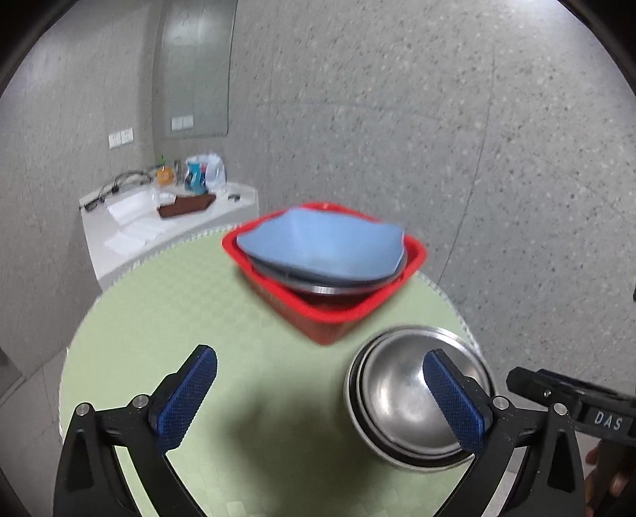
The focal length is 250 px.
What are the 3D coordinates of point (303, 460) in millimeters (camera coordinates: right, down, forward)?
(-13, 170, 180)

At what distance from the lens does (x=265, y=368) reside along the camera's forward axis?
0.255m

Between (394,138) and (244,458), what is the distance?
22.89 inches

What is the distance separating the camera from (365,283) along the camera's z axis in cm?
26.7

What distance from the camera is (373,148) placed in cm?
48.5

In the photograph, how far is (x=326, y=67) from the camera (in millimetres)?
426

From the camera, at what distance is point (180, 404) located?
66 mm

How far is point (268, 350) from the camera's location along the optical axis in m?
0.274

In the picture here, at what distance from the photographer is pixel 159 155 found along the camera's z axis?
42.36 inches

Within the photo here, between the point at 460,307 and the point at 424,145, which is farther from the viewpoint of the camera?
the point at 460,307

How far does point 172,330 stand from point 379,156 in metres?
0.514

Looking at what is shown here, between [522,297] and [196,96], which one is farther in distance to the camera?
[196,96]

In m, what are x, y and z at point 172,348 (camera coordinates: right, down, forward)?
(-0.178, 0.089, 0.255)

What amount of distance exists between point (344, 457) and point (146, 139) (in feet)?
5.406

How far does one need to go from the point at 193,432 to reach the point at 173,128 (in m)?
1.277

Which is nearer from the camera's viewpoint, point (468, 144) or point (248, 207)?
point (468, 144)

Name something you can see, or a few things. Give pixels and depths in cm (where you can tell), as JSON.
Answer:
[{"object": "red bin", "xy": [330, 314]}, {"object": "white side counter", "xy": [158, 223], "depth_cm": 69.0}, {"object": "blue square plate", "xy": [322, 247]}, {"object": "round green table", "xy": [198, 310], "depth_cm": 30.9}]

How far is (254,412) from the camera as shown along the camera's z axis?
213mm
